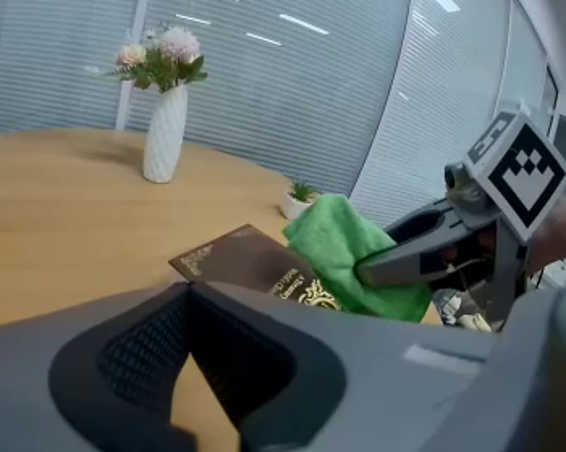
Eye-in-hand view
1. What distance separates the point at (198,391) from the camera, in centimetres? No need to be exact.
Around 18 centimetres.
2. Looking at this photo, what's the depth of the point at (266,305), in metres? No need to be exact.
I'd estimate 0.09 metres.
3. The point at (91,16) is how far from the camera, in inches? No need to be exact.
It's 17 inches away.
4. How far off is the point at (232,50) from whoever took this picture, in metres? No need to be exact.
0.70 metres from the camera.
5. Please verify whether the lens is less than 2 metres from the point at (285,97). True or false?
True.
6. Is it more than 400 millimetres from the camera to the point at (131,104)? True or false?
True.
